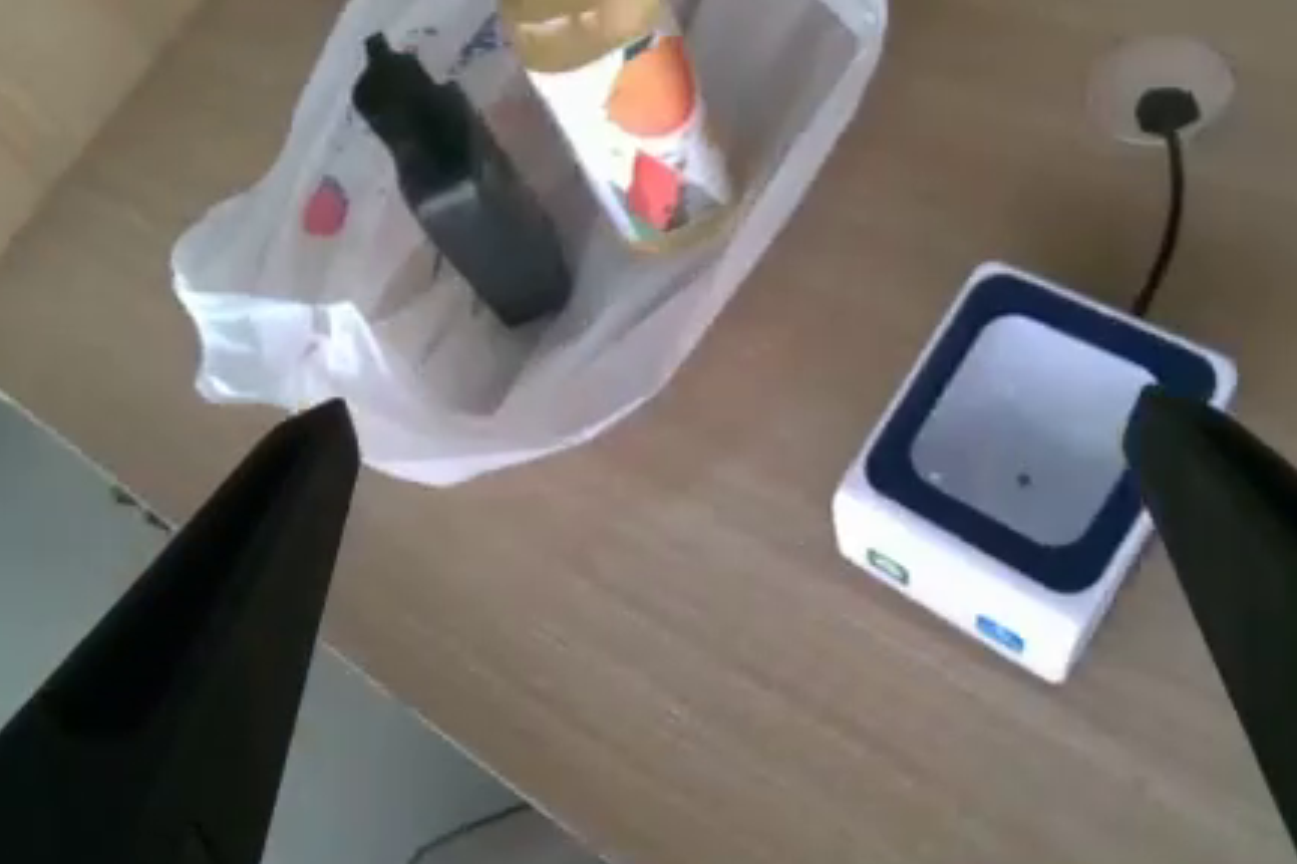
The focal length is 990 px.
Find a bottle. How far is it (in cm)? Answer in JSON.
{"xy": [588, 19], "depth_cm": 35.0}
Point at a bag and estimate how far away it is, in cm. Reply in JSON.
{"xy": [335, 311], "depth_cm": 36.1}
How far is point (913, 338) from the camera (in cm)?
41.2
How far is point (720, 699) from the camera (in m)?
0.376
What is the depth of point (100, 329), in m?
0.549
